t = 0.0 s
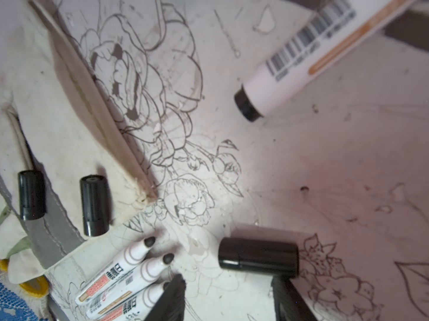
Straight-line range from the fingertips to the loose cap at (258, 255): 0.9 inches.
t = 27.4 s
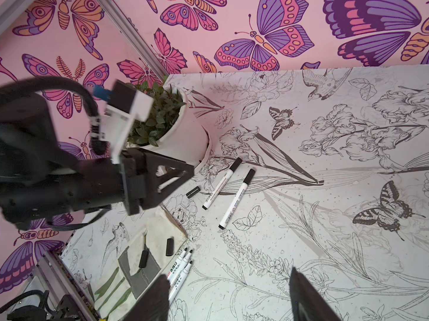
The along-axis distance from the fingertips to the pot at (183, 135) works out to 14.4 inches.
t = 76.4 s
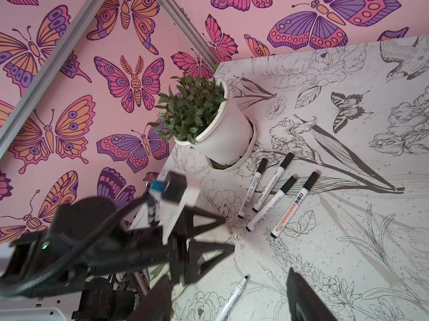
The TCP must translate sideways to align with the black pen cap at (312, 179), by 6.2 inches right.
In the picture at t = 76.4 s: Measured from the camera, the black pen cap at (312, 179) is 14.5 inches away.
